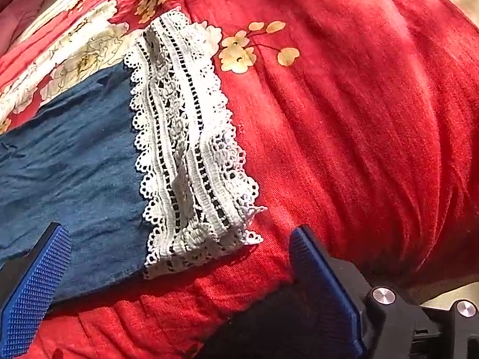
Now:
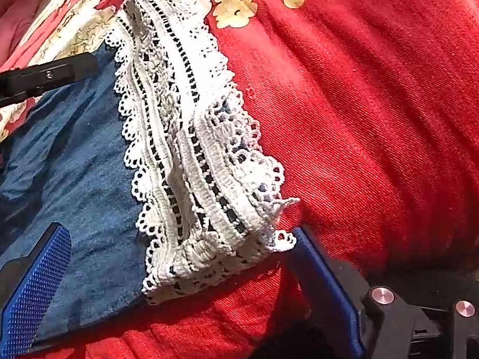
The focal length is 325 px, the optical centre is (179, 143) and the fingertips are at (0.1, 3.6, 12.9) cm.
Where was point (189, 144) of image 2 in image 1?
[195, 161]
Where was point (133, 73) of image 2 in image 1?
[148, 95]
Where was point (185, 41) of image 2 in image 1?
[195, 78]
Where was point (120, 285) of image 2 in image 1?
[122, 261]
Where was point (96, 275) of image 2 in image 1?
[101, 253]
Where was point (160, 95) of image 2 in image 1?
[171, 119]
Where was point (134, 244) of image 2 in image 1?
[138, 230]
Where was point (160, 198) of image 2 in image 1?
[164, 198]
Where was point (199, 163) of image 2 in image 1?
[201, 175]
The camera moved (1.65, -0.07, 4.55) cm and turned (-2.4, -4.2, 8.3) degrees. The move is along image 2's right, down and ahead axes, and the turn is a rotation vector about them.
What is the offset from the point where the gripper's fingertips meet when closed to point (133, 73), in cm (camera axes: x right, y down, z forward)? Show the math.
Match in image 1: (148, 95)
Lens distortion: small
Without the rotation = (148, 95) rotated by (2.4, 4.2, -8.3) degrees = (164, 85)
Shift in x = 164 - 133 = 31 px
Pixels from centre = 164 - 179 = -15 px
Depth = (focal length · move right - pixels from centre · move ahead) / shift = (325 · 1.65 - (-15) · 4.55) / 31 = (536.25 - (-68.25)) / 31 = 604.5 / 31 = 19.5 cm
Right of the camera = (x - centre x) · depth / focal length = (133 - 179) · 19.5 / 325 = -2.8 cm
Down from the camera = (y - centre y) · depth / focal length = (73 - 143) · 19.5 / 325 = -4.2 cm
From the fingertips = (right, down, depth) - fingertips = (-2.8, -4.2, 19.5) - (0.1, 3.6, 12.9) = (-2.9, -7.8, 6.6) cm
Between the fingers? no
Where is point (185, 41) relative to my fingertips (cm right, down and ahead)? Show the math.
Match in image 1: (195, 78)
Lens distortion: small
Without the rotation = (195, 78) rotated by (2.4, 4.2, -8.3) degrees = (208, 60)
Shift in x = 208 - 185 = 23 px
Pixels from centre = 208 - 179 = 29 px
Depth = (focal length · move right - pixels from centre · move ahead) / shift = (325 · 1.65 - 29 · 4.55) / 23 = (536.25 - 131.95) / 23 = 404.3 / 23 = 17.6 cm
Right of the camera ≈ 0.4 cm
Down from the camera ≈ -5.7 cm
From the fingertips = (right, down, depth) - fingertips = (0.4, -5.7, 17.6) - (0.1, 3.6, 12.9) = (0.3, -9.3, 4.7) cm
Between the fingers? no
